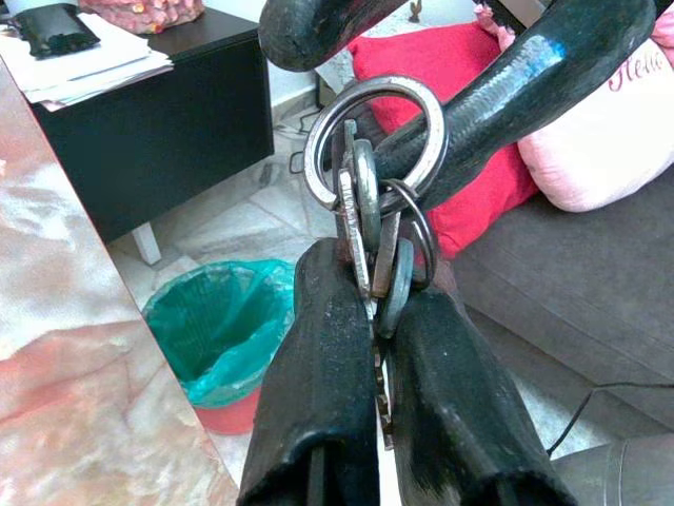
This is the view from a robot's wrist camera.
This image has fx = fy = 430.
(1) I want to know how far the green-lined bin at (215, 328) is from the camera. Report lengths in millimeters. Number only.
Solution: 837
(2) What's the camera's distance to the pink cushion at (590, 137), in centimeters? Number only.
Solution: 59.3
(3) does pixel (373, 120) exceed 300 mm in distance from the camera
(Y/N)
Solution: Y
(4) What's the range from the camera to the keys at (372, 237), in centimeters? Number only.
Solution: 7.5
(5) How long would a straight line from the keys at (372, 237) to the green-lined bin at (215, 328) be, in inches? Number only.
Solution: 32.1
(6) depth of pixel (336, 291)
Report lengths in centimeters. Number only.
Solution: 7.3
